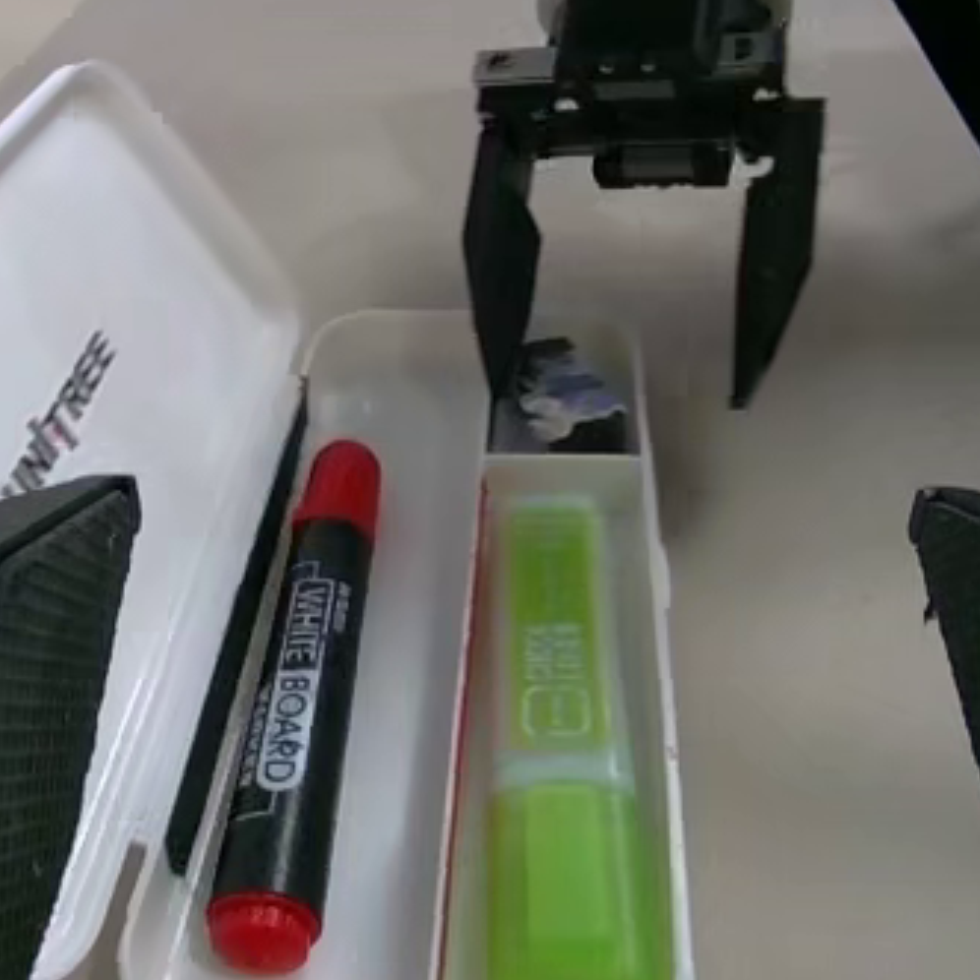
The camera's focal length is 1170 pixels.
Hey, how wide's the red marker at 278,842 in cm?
1.7 centimeters
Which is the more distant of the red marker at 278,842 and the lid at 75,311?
The lid
